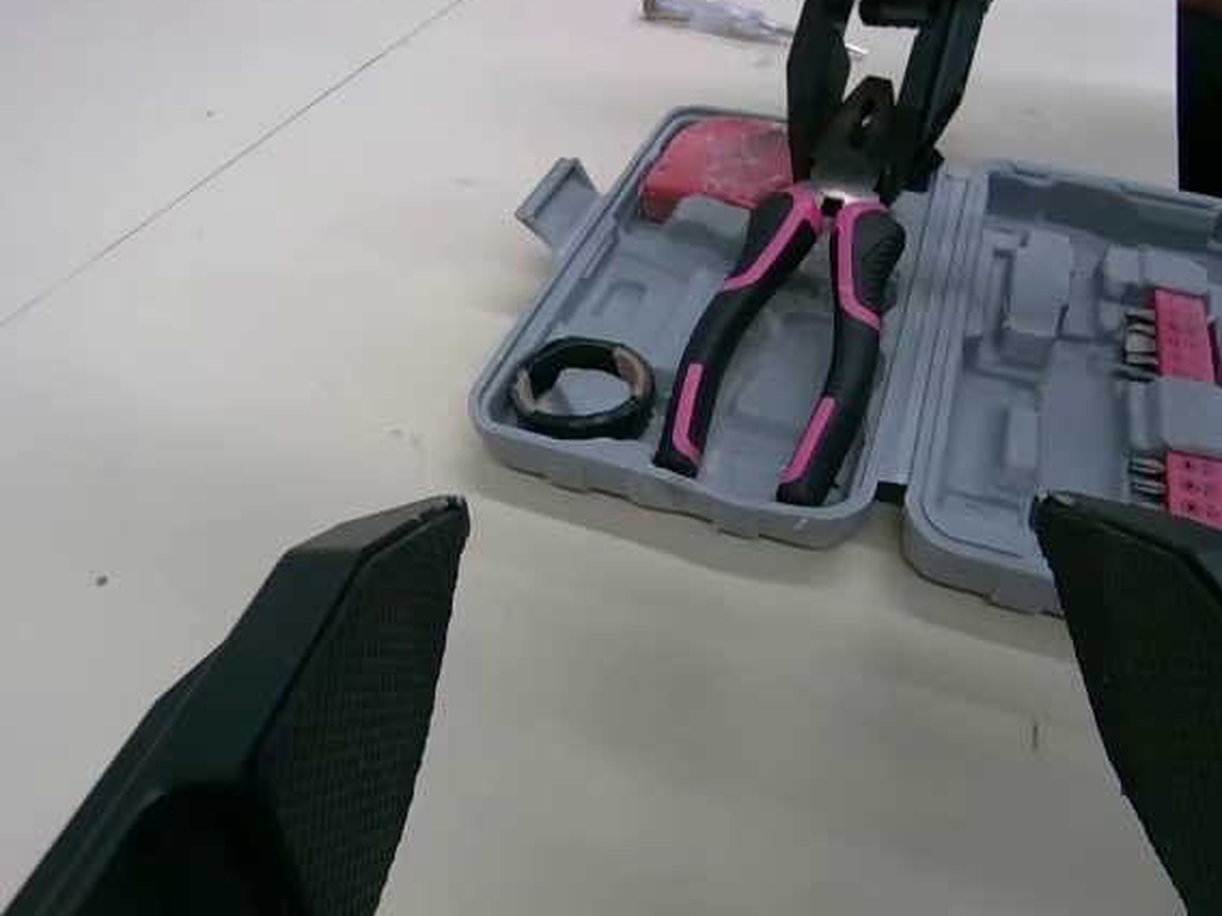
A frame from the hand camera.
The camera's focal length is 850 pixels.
Quick check: width of the black tape roll at (591, 354)?
(a) 1.7 in
(b) 0.4 in
(c) 0.2 in
(d) 0.8 in
(a)
How far would I have to move to get from the pliers at (835, 190) to the tool case at (1007, 401) in a straight line?
(a) 1.2 in
(b) 2.0 in
(c) 0.7 in
(d) 3.3 in
(d)
